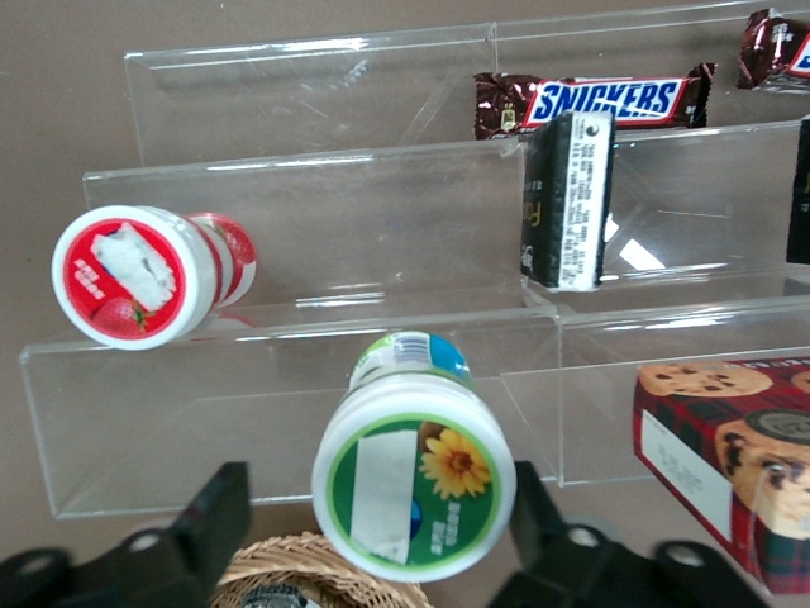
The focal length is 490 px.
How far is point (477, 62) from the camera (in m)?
0.327
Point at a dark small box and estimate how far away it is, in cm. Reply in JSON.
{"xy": [570, 200], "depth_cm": 20.4}
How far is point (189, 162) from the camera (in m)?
0.335
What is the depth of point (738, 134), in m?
0.314
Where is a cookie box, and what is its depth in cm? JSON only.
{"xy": [734, 462], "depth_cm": 14.2}
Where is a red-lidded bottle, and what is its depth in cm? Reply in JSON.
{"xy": [147, 272], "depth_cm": 17.9}
